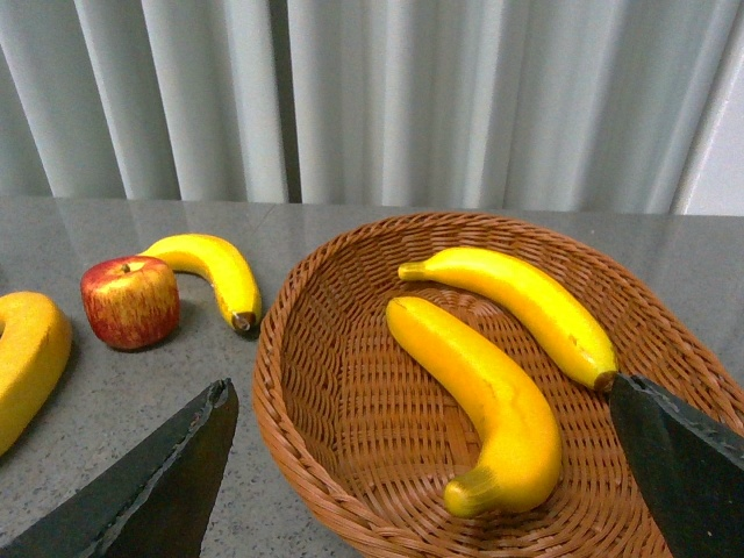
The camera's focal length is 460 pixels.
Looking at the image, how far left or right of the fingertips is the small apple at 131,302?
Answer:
left: 0.184 m
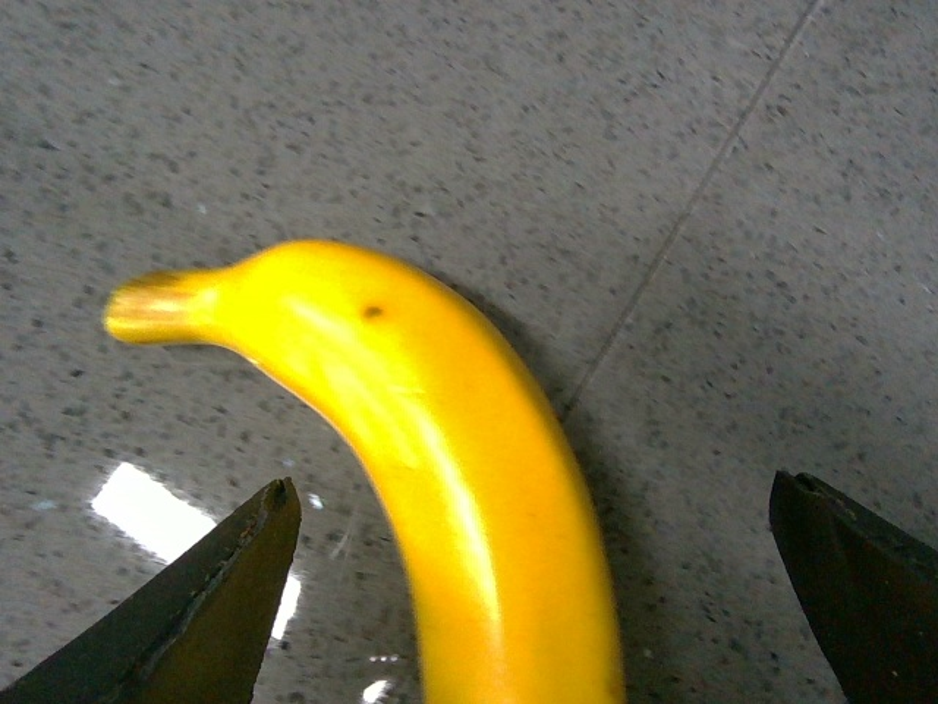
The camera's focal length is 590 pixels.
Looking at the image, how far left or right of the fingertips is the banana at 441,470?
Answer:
left: 0.013 m
